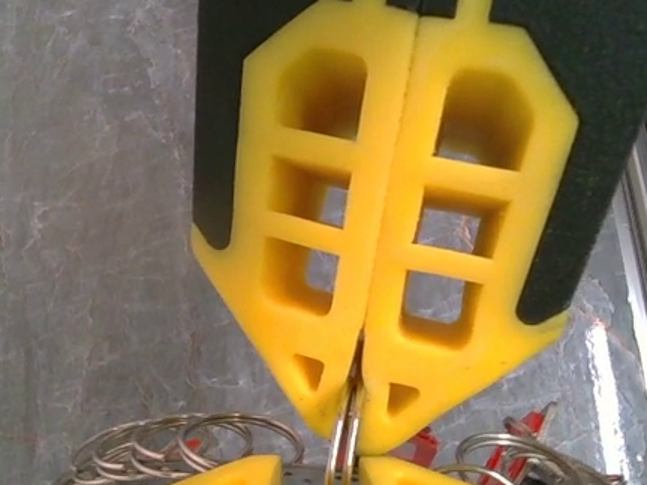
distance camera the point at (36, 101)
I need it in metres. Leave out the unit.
0.405
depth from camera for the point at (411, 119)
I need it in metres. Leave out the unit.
0.069
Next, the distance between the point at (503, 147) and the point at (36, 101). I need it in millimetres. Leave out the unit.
405
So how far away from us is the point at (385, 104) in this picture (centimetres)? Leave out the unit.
6.9
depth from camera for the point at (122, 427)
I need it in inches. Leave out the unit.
10.4
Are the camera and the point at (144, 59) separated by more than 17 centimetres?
yes
